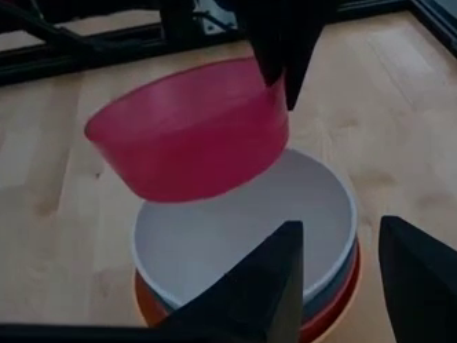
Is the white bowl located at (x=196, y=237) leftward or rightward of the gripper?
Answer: left
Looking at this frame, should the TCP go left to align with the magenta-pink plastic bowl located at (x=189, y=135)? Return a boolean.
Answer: true
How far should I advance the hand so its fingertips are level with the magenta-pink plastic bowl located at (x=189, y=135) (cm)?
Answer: ~11.3 cm
